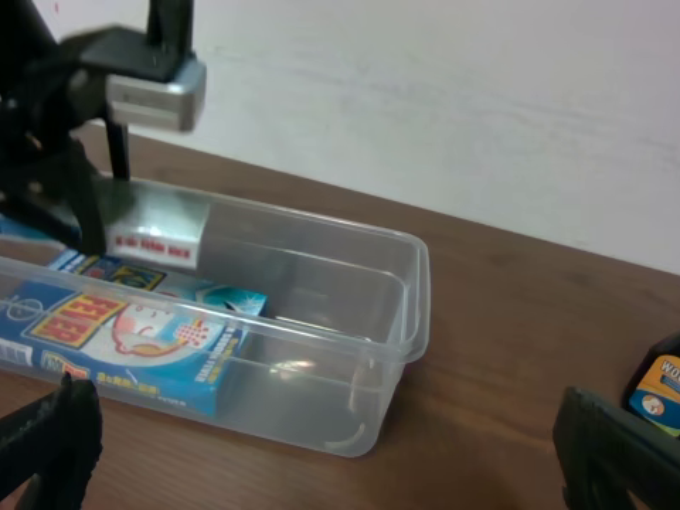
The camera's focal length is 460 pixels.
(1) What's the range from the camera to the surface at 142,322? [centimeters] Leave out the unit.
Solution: 27.4
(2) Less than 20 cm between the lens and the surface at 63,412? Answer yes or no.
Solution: Yes.
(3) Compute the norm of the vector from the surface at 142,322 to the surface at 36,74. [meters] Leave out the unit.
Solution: 0.143
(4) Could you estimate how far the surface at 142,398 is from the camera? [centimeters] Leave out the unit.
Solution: 27.8
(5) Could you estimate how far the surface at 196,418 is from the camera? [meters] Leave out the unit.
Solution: 0.279
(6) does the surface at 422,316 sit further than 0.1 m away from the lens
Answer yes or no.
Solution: Yes.
